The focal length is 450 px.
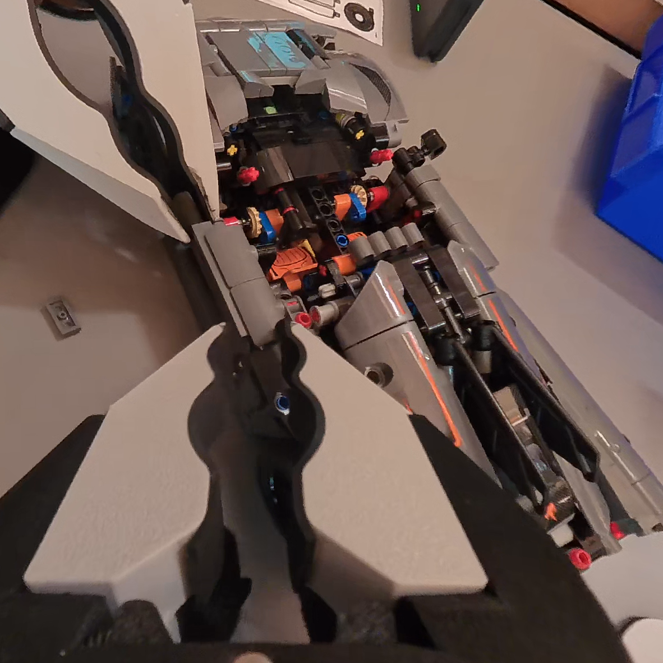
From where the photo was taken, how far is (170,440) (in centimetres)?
8.2

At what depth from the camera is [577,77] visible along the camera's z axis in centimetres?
42.0

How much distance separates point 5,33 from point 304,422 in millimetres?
127

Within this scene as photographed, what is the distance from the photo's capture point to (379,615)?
0.189ft

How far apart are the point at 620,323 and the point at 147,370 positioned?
288mm

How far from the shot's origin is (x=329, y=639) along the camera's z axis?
16.4 cm

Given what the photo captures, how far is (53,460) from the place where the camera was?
7.3 centimetres

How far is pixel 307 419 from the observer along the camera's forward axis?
0.10 m

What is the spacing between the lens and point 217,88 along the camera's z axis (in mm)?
183

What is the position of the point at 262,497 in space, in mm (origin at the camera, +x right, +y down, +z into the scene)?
(-29, 69, 175)

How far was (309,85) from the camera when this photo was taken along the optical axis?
20.8 centimetres

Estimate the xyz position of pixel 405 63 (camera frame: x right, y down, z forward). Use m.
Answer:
(0.044, -0.179, 0.339)

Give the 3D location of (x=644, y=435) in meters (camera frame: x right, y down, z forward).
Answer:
(0.172, 0.063, 0.285)

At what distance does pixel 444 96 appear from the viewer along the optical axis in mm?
340

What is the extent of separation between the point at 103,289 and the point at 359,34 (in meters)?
0.26
